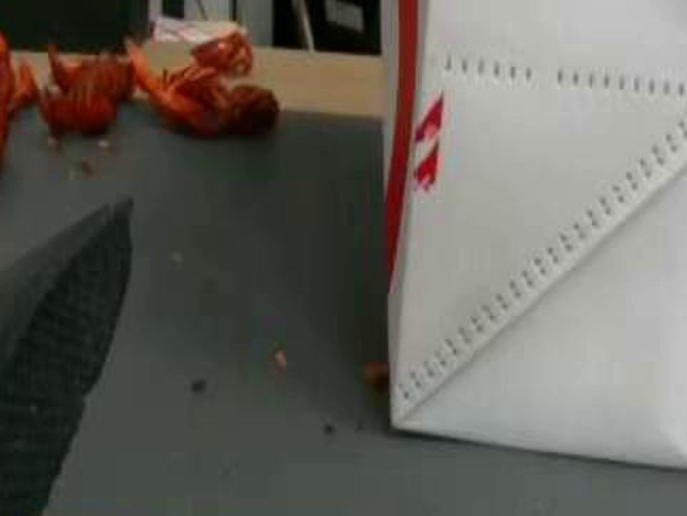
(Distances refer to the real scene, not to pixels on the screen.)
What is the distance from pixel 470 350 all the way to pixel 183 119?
1.036 feet

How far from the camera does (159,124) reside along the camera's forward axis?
0.500m

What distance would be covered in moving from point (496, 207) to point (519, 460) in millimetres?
68

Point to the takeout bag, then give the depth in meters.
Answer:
(595, 105), 0.206 meters

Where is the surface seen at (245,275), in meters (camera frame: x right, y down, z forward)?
(-0.046, 0.005, 0.329)

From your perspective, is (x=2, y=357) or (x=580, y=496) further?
(x=580, y=496)

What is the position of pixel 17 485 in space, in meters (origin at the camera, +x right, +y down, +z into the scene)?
(-0.040, 0.021, 0.086)

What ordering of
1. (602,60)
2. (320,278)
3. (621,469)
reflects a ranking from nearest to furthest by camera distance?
(602,60) < (621,469) < (320,278)

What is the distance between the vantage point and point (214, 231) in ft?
1.191

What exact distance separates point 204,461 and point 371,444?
5.6 cm

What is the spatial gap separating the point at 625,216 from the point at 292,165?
0.878 ft

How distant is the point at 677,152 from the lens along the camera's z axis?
208mm

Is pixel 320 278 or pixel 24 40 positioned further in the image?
pixel 24 40

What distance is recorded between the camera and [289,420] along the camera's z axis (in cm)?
24.9

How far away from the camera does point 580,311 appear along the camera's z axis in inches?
8.80

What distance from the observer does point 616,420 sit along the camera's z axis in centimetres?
23.3

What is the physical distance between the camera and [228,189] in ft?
1.356

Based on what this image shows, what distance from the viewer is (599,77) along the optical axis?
203 millimetres
